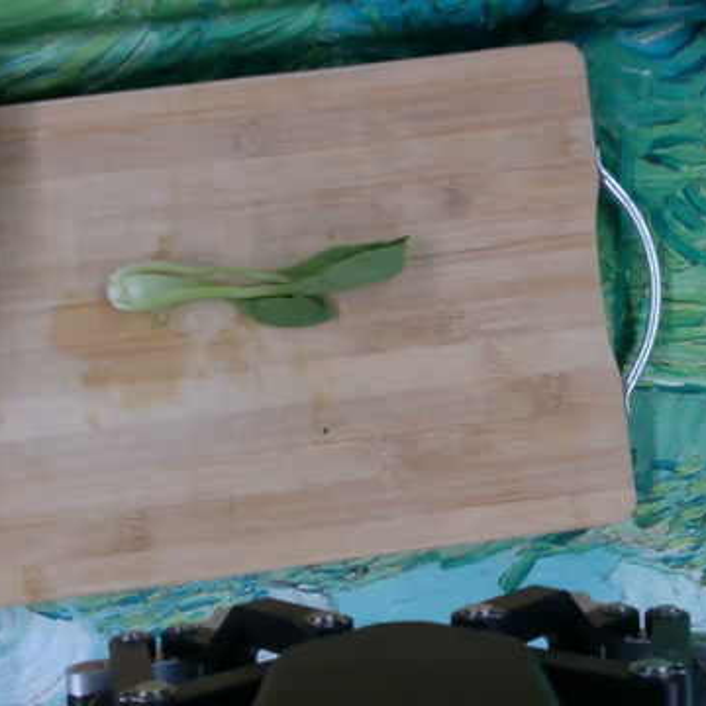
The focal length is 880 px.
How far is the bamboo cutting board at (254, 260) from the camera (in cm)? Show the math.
Physical size ≈ 23.2 cm
Edges: (232, 80), (293, 565)
Size in pixels = √((293 - 232)² + (565 - 80)²) = 489 px
Distance = focal length × physical size / size in pixels = 880 × 23.2 / 489 = 41.8 cm
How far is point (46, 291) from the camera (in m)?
0.42
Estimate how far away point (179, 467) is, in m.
0.42
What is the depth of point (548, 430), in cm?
42.7
